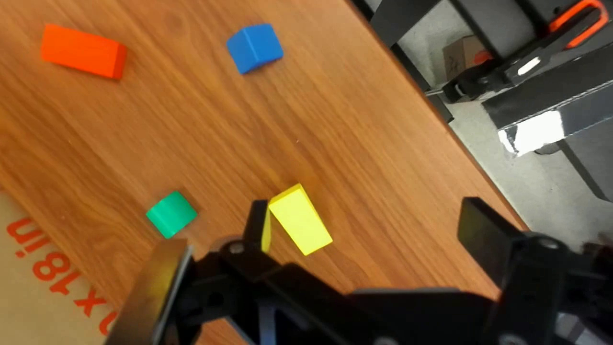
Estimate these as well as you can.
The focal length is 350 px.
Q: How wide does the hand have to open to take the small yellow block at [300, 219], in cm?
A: Approximately 3.3 centimeters
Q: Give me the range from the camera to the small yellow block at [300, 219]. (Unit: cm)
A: Approximately 29.9 centimeters
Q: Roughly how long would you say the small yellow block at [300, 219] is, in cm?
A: Approximately 6.0 centimeters
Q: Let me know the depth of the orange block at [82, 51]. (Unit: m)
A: Approximately 0.281 meters
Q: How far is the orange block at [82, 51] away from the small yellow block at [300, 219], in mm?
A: Approximately 222 millimeters
